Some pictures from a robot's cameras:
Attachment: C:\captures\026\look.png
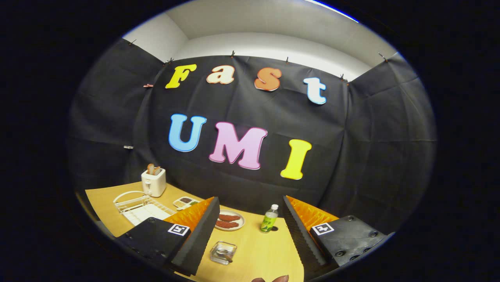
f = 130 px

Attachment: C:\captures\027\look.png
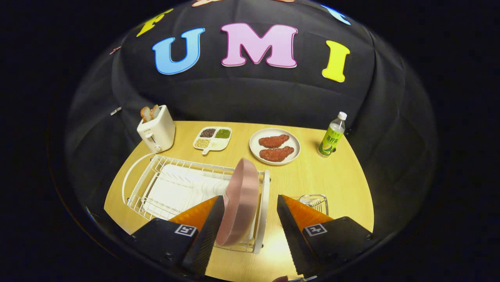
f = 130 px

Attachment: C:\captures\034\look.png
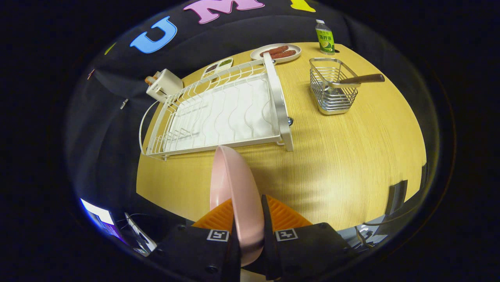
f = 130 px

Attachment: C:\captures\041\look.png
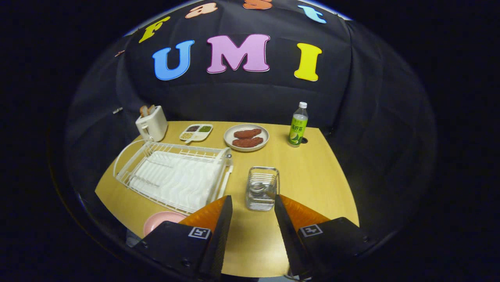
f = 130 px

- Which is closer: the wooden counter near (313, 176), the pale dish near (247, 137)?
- The wooden counter.
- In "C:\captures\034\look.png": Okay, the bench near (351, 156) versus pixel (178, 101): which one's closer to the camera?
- The bench near (351, 156).
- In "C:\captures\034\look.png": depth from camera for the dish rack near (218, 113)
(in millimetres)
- About 335 millimeters.
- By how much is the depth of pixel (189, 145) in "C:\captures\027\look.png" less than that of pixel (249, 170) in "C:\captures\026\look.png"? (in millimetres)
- 336 millimeters.
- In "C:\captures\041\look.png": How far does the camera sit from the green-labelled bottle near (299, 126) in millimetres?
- About 465 millimeters.
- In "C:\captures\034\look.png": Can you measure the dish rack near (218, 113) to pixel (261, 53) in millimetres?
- About 363 millimeters.
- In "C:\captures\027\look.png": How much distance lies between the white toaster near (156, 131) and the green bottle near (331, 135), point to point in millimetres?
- About 665 millimeters.
